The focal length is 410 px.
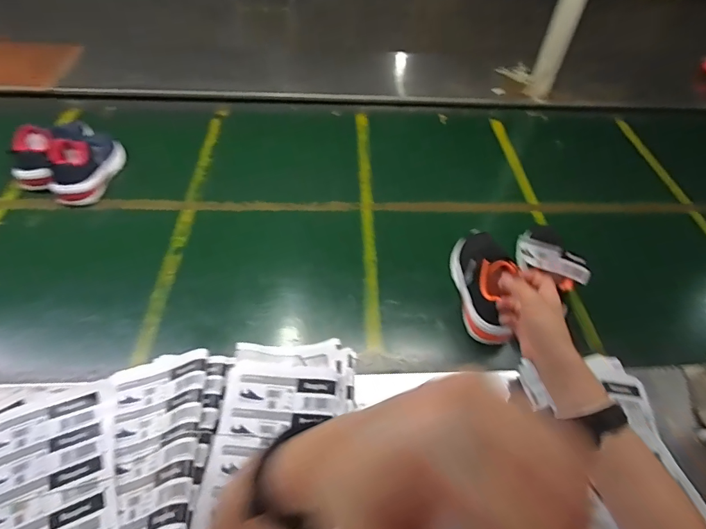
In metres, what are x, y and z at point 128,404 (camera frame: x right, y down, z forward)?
(-0.285, 0.178, 0.540)

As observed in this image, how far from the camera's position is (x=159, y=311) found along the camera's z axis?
684 millimetres

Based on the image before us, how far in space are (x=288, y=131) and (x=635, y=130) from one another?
0.906 metres

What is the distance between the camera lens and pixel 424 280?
28.61 inches

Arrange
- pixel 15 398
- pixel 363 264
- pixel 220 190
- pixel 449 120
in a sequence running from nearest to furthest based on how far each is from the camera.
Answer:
pixel 15 398 → pixel 363 264 → pixel 220 190 → pixel 449 120

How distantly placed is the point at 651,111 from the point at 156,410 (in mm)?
1286

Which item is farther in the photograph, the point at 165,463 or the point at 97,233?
the point at 97,233

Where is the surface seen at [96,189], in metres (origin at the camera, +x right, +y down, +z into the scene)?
(-0.508, -0.148, 0.846)

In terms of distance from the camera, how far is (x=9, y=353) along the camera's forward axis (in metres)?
0.646

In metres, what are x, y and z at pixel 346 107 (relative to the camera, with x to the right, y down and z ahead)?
(-0.015, -0.411, 1.075)

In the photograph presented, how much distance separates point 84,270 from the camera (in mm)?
760

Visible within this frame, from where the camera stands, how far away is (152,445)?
503 mm

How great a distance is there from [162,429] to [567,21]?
3.838ft

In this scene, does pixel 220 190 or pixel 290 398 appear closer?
pixel 290 398

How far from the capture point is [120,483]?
0.482m

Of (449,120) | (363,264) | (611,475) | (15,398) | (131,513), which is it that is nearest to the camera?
(611,475)

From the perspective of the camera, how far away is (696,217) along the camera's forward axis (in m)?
0.848

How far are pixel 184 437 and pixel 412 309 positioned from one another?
39.5cm

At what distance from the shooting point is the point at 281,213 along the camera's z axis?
0.830 meters

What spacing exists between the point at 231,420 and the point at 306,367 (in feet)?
0.359

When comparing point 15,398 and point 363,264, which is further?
point 363,264

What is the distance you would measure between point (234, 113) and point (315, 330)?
64.7 cm

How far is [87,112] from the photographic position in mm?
1104
